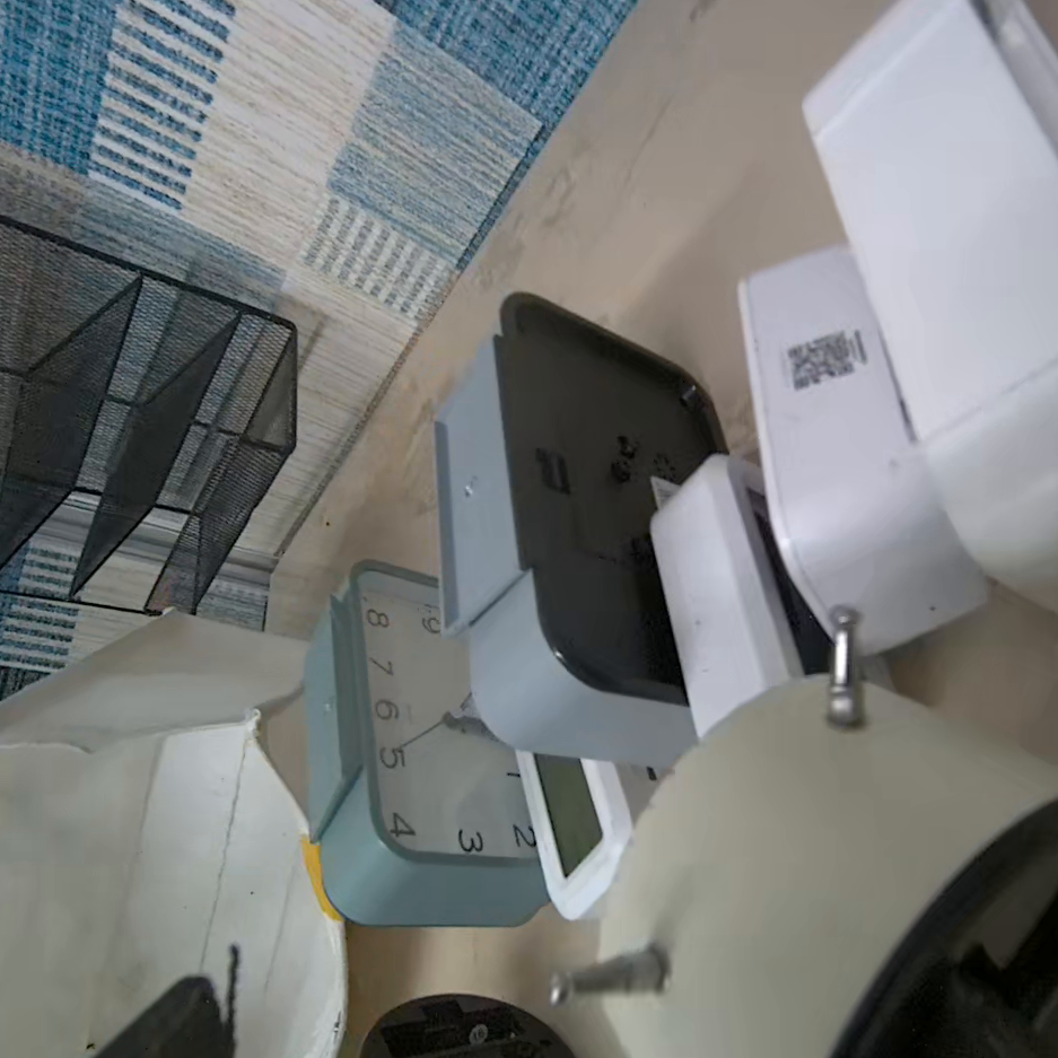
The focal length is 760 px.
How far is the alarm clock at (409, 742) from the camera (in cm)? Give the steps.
Physical span ~ 15.0 cm
Opposite edges: (381, 564), (439, 925)
Span in pixels = sqrt((439 - 381)**2 + (925 - 564)**2) = 366 px
Distance from the camera = focal length * physical span / span in pixels = 760 * 15.0 / 366 = 31.1 cm
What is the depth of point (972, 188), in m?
0.151
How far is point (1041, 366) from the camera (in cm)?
13.2
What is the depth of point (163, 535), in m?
0.907
